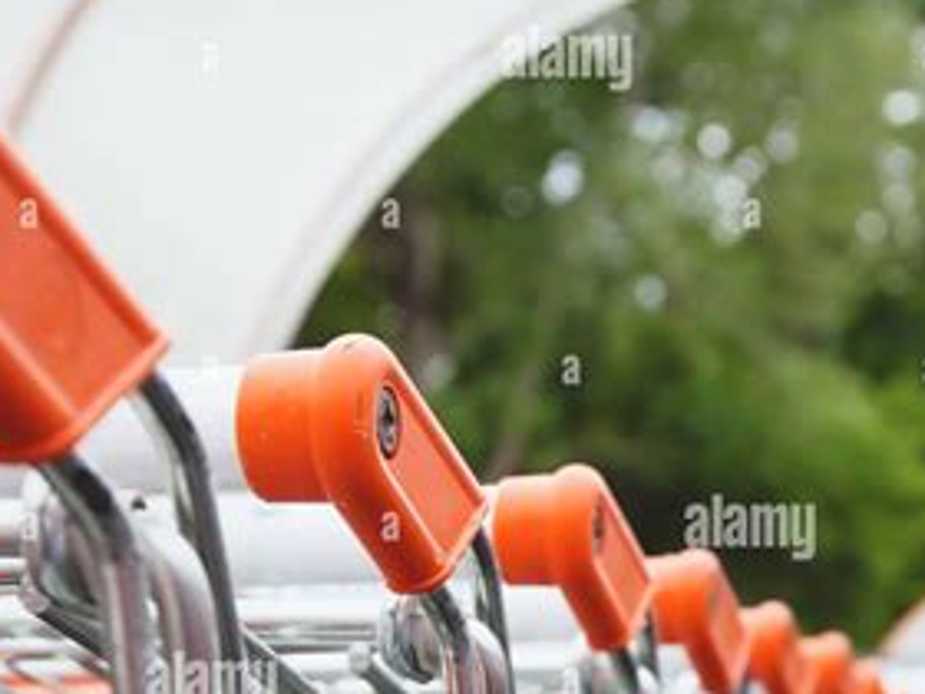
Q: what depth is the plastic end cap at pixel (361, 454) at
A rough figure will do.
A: 4 feet
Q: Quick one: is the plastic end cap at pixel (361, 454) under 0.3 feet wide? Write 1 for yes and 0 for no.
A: 1
